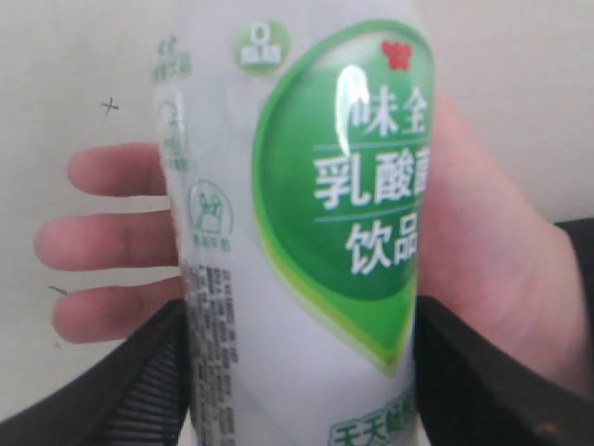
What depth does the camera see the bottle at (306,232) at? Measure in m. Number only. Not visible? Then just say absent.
0.083
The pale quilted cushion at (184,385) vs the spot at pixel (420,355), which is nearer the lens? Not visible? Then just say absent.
absent
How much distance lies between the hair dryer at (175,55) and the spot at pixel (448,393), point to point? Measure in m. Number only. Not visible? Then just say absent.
absent
